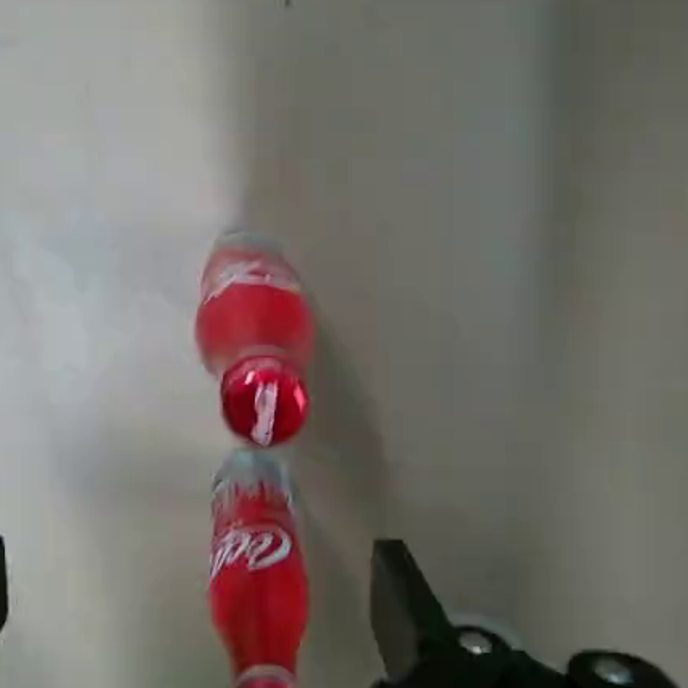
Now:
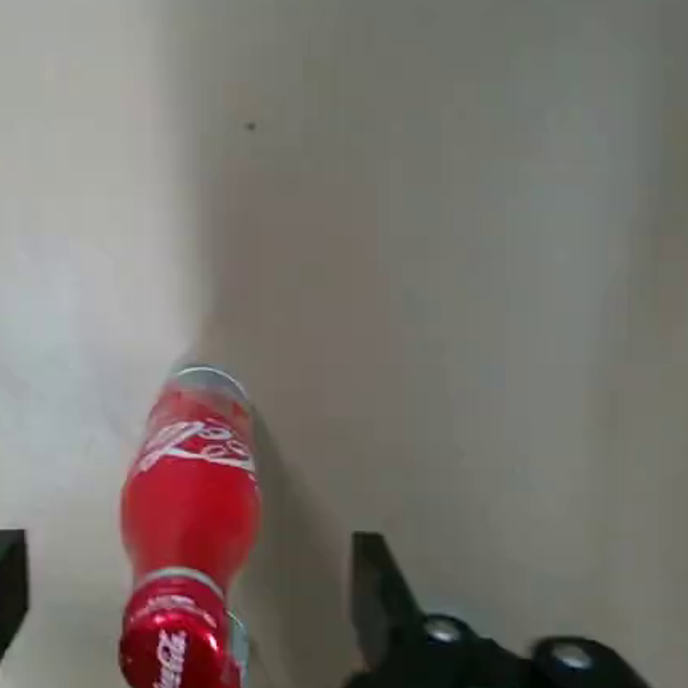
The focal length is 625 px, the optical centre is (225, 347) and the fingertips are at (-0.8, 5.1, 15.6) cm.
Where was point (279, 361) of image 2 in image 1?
[315, 226]
